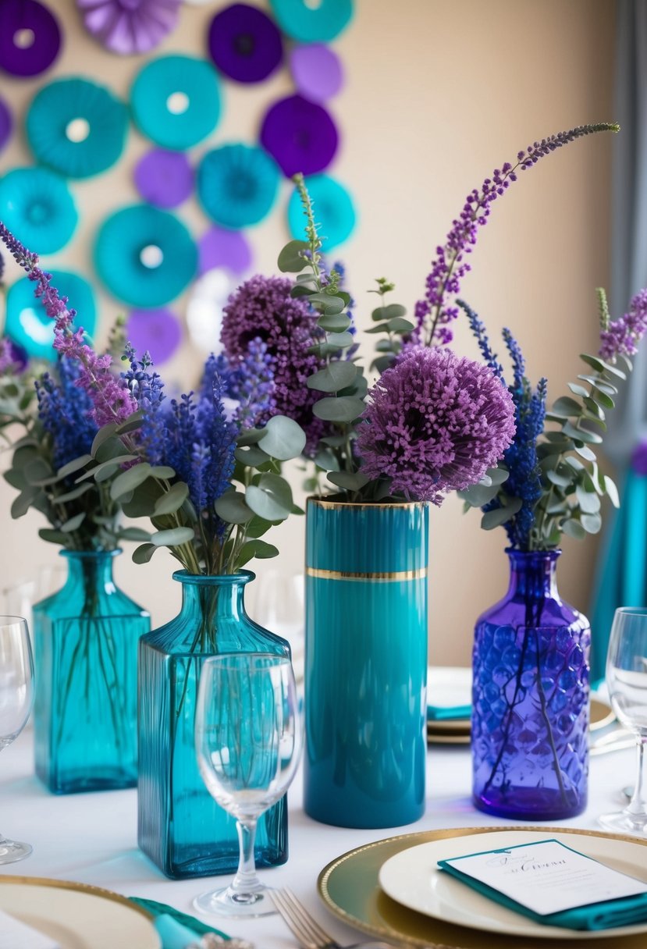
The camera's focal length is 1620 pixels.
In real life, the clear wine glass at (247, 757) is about 0.19 metres long.
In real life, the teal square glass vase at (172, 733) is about 0.23 metres long.
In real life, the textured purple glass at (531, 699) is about 0.23 metres long.
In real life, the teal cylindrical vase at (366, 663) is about 0.27 metres long.
